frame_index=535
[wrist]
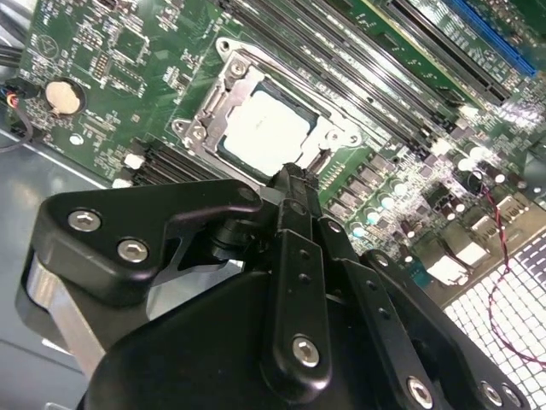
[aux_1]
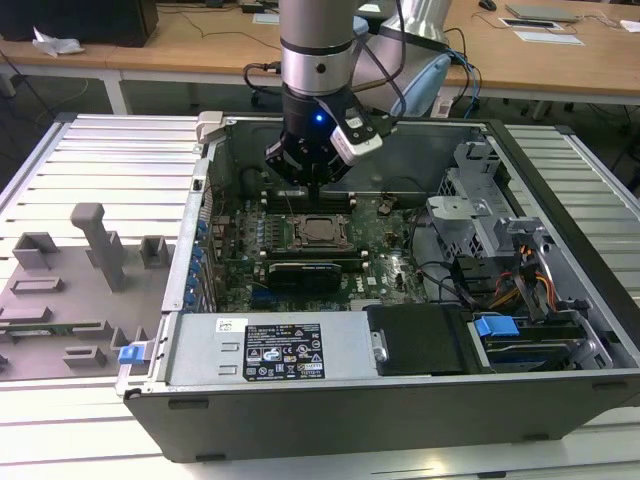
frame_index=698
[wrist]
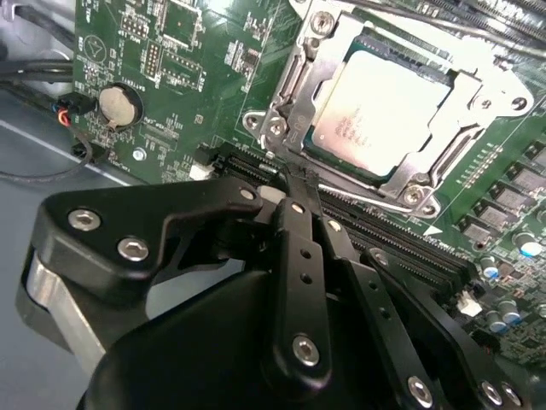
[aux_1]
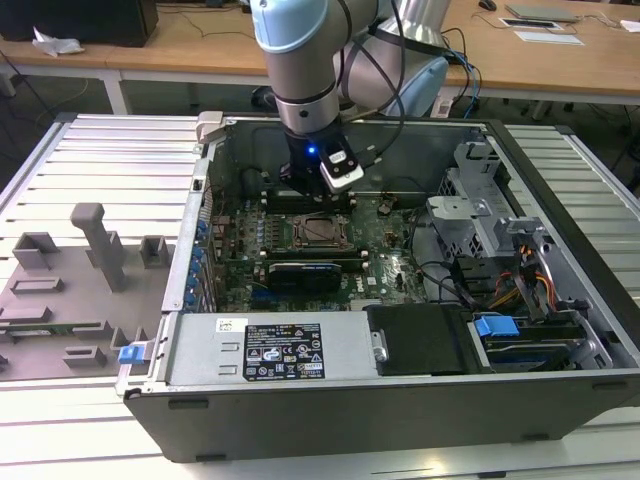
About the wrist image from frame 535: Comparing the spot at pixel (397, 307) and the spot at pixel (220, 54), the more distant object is the spot at pixel (220, 54).
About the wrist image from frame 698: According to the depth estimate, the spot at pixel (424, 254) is 7 in from the camera.
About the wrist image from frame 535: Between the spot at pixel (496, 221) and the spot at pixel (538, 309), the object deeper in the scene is the spot at pixel (496, 221).
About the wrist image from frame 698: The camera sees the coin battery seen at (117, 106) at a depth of 7 in.
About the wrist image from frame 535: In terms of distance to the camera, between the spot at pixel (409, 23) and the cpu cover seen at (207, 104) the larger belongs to the cpu cover seen at (207, 104).
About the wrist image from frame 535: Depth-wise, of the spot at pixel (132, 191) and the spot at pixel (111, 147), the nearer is the spot at pixel (132, 191).
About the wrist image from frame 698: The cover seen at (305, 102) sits 6 in from the camera.
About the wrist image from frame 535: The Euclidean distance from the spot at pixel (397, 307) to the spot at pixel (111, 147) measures 8 in.
